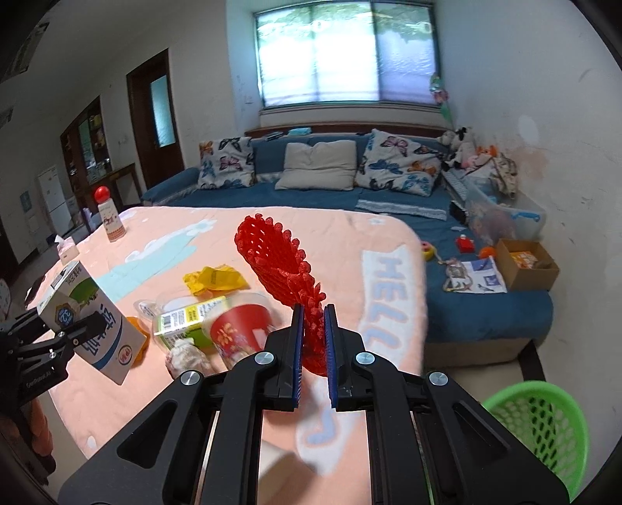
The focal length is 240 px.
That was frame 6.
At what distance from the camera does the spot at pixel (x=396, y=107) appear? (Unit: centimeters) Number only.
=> 204.2
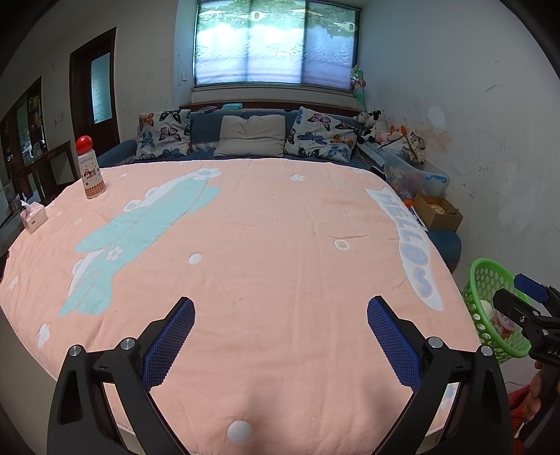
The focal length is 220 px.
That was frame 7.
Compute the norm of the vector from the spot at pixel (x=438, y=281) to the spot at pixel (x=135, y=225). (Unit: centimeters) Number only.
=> 57.5
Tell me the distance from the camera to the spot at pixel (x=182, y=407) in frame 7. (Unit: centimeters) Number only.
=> 14.3
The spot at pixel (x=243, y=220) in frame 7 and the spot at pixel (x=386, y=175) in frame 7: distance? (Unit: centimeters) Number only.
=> 127.2
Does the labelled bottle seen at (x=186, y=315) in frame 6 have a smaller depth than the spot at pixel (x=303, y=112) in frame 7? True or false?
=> True.
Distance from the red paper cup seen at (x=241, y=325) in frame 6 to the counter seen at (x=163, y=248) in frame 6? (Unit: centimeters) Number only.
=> 44.7
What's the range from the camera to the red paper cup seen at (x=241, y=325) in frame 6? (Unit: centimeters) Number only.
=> 22.7
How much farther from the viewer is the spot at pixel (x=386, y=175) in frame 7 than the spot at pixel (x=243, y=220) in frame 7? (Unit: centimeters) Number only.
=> 91.1
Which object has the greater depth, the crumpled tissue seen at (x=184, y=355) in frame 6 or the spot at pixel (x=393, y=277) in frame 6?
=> spot at pixel (x=393, y=277) in frame 6
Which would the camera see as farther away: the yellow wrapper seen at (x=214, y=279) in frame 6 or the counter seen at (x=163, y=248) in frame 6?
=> counter
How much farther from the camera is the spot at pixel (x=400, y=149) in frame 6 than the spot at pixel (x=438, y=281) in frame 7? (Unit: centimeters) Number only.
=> 129.2
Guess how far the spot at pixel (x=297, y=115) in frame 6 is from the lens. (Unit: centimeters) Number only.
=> 235.1
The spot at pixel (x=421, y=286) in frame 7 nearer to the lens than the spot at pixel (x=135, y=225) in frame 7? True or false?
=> True.
